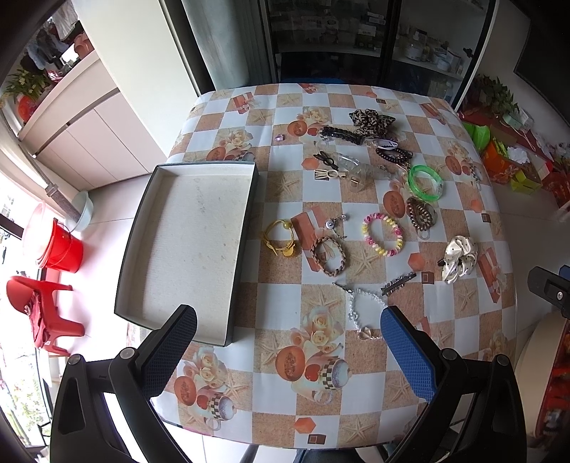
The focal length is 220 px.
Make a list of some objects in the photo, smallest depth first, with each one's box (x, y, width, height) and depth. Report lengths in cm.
white satin scrunchie: [442, 235, 36, 49], 26.3 cm
white beaded bracelet: [332, 282, 55, 58], 27.6 cm
black hair clip: [381, 271, 35, 25], 28.8 cm
yellow bracelet: [261, 219, 34, 38], 32.0 cm
colorful beaded bracelet: [362, 213, 41, 43], 32.6 cm
green bangle: [408, 165, 35, 37], 33.2 cm
shallow rectangular box: [115, 161, 143, 185], 33.5 cm
leopard print scrunchie: [349, 109, 47, 30], 36.6 cm
black hair clip: [320, 126, 44, 19], 39.8 cm

